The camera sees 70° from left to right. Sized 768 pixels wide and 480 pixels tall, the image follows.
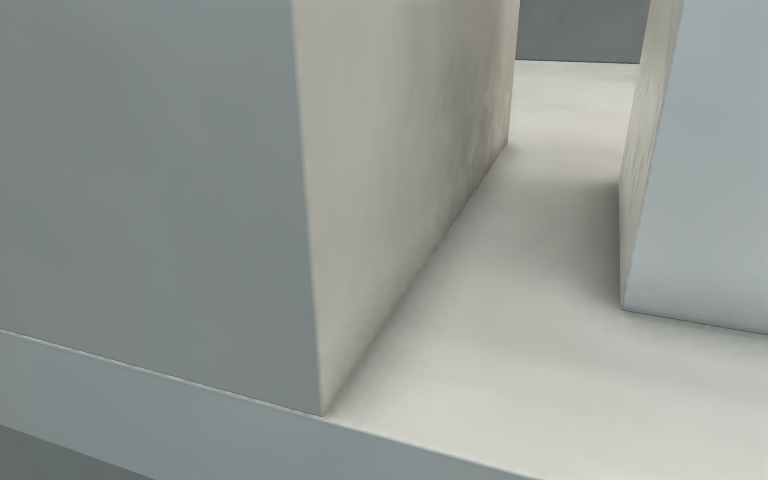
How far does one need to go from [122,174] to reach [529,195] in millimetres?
441

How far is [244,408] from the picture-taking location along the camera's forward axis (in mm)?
317

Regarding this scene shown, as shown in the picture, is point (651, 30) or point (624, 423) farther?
point (651, 30)

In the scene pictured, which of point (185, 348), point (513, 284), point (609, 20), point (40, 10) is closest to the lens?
point (40, 10)

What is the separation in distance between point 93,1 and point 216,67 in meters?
0.066

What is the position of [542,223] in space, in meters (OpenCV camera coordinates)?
(0.155, -0.016, 0.536)

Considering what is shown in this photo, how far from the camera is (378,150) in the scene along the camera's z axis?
1.037 feet

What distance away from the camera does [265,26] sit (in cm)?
21.8

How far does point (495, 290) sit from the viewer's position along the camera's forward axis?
0.419 meters

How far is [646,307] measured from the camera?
1.257ft

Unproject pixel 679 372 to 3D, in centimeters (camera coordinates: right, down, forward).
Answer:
(17.7, 7.9, 32.9)

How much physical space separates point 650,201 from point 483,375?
0.513 ft

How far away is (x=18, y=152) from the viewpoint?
299 millimetres

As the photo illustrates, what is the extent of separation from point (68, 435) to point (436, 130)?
1.166ft

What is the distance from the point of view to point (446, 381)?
0.324 meters

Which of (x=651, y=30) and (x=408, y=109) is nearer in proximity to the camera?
(x=408, y=109)

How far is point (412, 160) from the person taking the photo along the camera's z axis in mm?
380

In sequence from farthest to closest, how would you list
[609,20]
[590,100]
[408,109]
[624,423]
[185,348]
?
[609,20]
[590,100]
[408,109]
[185,348]
[624,423]

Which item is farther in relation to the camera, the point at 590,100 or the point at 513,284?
the point at 590,100

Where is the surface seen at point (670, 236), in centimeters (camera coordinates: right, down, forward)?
(18.7, -0.2, 35.8)

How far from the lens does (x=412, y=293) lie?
417 millimetres

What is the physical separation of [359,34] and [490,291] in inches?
8.84

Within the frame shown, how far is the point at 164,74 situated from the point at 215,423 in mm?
205
